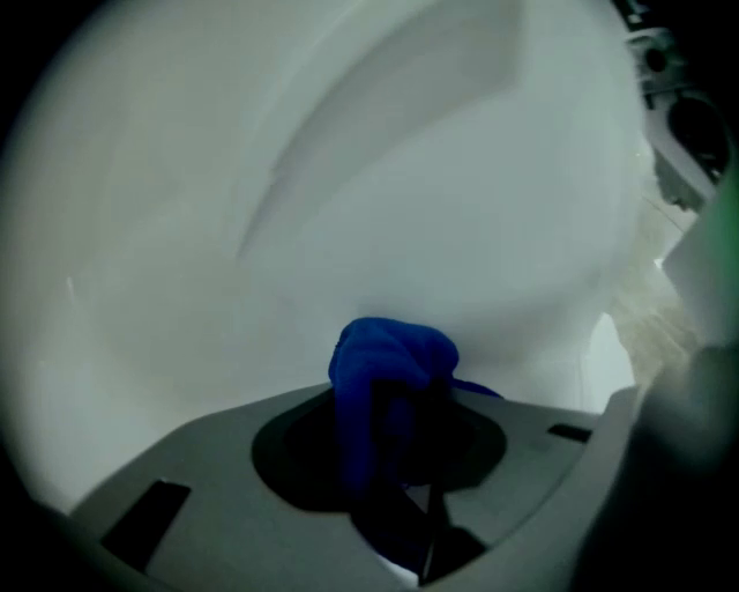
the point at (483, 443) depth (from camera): 1.5 inches.
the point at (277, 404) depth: 2.4 inches.
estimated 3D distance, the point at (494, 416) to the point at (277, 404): 3.4 inches.
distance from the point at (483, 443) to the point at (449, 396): 1.3 inches.
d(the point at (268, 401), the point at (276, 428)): 0.8 inches.
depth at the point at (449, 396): 2.7 inches.
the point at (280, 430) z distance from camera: 1.8 inches.
